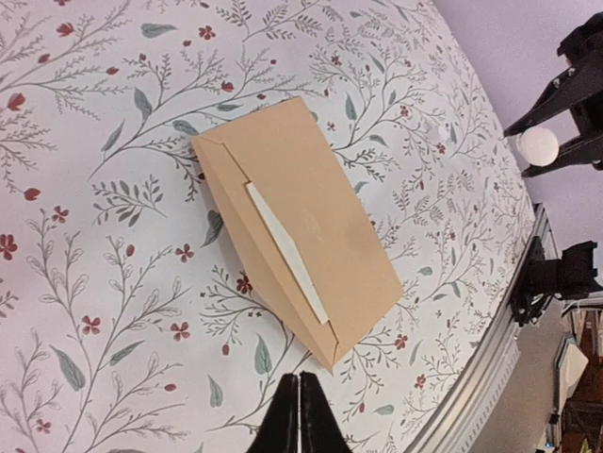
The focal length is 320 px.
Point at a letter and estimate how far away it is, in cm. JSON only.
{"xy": [287, 250], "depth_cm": 25.2}
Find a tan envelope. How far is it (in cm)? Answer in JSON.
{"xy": [311, 208], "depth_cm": 27.0}
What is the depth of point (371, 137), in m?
0.324
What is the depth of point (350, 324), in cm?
27.2
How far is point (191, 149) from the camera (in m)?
0.228
